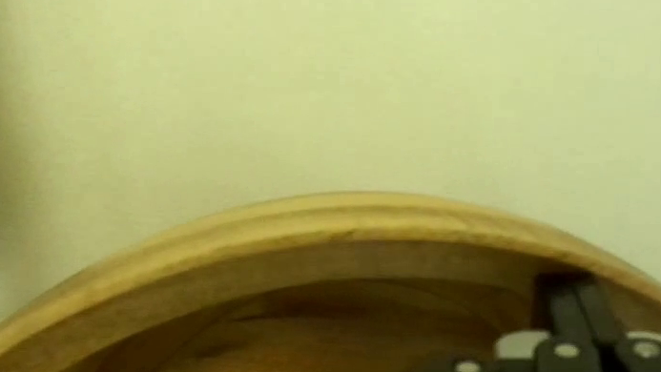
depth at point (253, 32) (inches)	11.2
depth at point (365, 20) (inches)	11.2
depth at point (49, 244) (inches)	11.9
